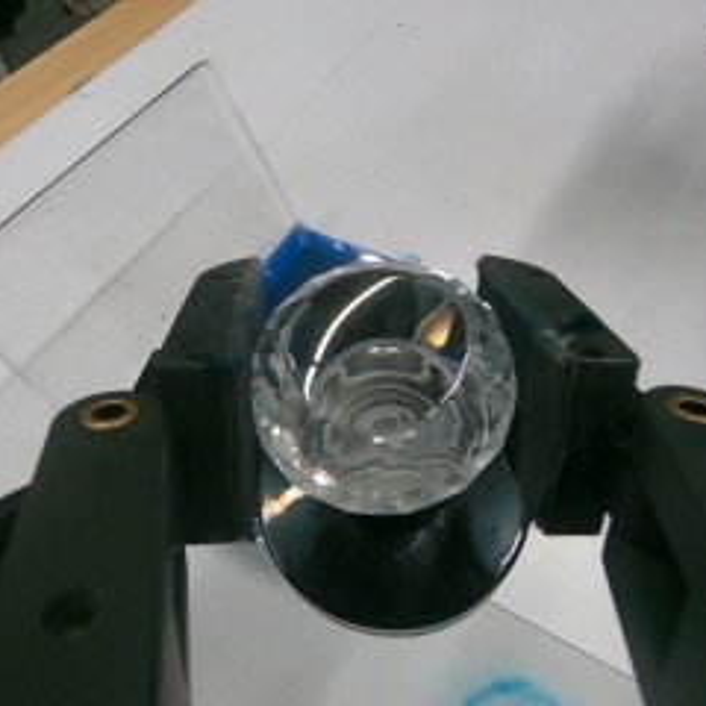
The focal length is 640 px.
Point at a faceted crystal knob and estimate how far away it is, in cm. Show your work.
Location: (383, 378)
Endpoints: (383, 263), (383, 513)
Size in pixels = 513 - 263 = 250 px
Real size ≈ 3.7 cm
Depth = focal length * real size / size in pixels = 640 * 3.7 / 250 = 9.5 cm
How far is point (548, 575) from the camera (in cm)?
21.4
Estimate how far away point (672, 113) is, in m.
0.358
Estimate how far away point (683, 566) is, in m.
0.064
